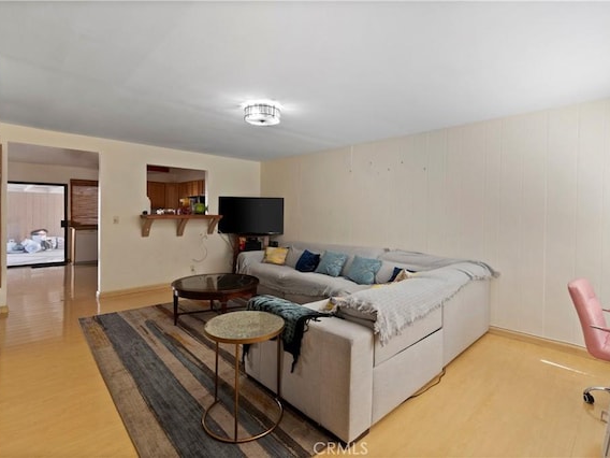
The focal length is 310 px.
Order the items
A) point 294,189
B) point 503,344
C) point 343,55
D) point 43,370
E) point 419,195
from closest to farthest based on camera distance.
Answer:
1. point 343,55
2. point 43,370
3. point 503,344
4. point 419,195
5. point 294,189

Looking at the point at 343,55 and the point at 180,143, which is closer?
the point at 343,55

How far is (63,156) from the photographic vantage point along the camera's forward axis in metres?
5.85

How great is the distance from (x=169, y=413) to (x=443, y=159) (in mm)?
3656

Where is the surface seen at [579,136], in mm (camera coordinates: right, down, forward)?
(2507, -850, 2859)

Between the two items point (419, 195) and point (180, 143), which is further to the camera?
point (180, 143)

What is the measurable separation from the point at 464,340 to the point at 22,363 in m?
3.81

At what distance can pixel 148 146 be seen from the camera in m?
4.90

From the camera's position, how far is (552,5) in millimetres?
1550

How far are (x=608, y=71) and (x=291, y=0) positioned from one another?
235 cm

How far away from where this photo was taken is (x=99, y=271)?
4492mm

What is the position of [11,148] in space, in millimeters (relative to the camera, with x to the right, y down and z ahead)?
(-5044, -1375, 5267)

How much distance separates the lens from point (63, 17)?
1.69 meters

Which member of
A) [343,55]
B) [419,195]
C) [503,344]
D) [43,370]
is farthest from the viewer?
[419,195]

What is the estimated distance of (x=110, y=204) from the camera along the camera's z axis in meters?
4.57

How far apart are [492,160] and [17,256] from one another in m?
10.2

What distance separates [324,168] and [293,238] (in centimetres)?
143

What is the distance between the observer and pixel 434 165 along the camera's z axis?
3.80 meters

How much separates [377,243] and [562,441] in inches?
112

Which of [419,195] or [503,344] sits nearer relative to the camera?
[503,344]

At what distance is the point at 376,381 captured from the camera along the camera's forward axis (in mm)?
1808

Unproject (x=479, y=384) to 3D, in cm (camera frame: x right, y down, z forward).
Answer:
(133, 118, 238)

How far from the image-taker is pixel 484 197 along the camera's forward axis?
340cm
